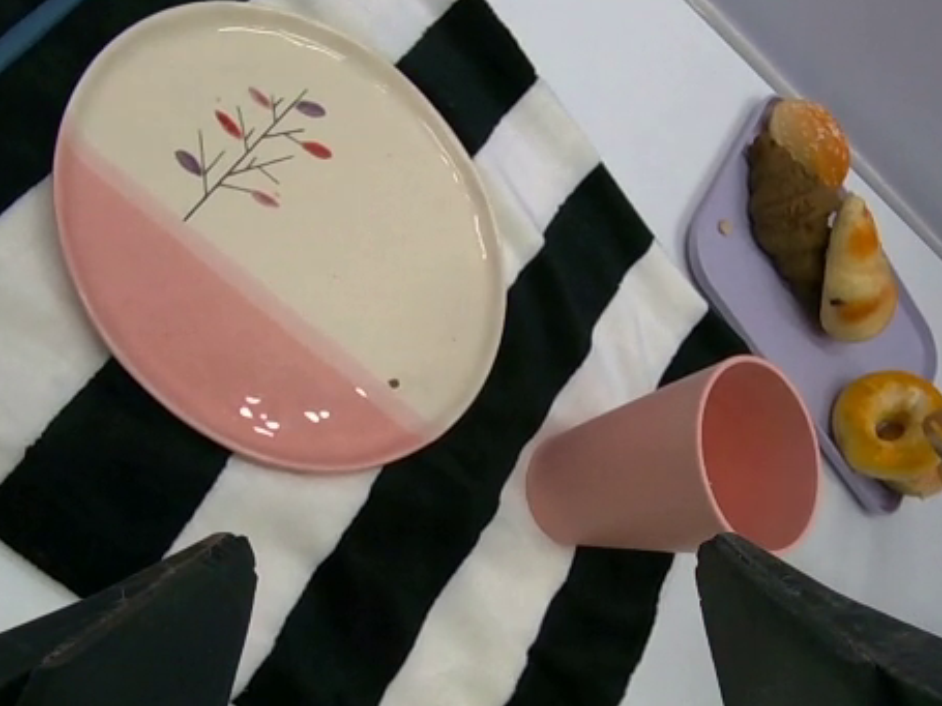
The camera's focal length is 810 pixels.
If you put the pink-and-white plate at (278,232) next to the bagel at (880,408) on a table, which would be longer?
pink-and-white plate
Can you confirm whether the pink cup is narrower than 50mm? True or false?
False
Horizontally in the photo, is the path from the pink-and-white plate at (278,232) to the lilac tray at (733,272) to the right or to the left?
right
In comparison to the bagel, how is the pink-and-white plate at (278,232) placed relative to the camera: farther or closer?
closer
